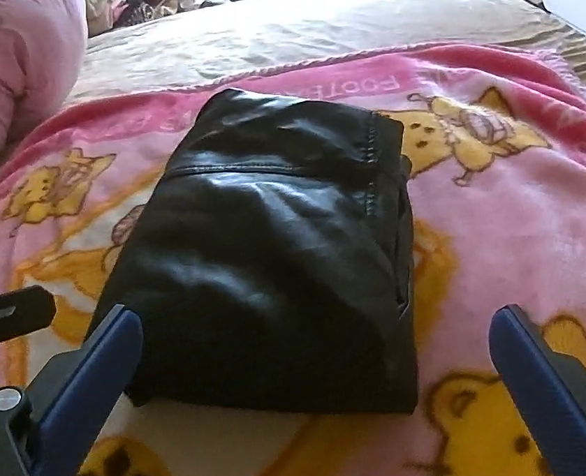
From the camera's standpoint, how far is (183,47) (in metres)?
1.150

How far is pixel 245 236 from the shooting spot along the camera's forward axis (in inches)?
10.63

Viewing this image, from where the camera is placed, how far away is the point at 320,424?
0.258 meters

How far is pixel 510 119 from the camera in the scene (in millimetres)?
473

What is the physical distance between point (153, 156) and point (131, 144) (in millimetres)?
82

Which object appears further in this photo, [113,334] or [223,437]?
[223,437]

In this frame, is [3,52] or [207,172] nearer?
[207,172]

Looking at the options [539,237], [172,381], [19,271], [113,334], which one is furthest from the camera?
[19,271]

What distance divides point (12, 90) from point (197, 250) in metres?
0.778

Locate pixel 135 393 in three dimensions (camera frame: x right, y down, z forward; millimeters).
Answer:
(-113, 115, 283)

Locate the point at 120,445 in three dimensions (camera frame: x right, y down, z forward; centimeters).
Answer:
(-12.2, 14.9, 26.2)

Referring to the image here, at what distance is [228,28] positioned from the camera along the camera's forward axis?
1.209 meters

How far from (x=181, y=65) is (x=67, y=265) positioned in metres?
0.707

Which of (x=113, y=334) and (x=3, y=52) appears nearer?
(x=113, y=334)

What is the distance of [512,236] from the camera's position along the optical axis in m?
0.333

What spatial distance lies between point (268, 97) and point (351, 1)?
103.5 centimetres

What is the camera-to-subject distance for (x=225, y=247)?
0.888 feet

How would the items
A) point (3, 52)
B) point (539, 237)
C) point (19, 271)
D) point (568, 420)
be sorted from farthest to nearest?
point (3, 52), point (19, 271), point (539, 237), point (568, 420)

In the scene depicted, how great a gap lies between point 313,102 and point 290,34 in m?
0.751

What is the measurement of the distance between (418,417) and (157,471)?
6.74 inches

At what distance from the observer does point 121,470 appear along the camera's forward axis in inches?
9.67

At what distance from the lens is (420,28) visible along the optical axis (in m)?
0.856

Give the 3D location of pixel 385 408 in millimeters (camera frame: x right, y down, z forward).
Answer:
(55, 105, 243)
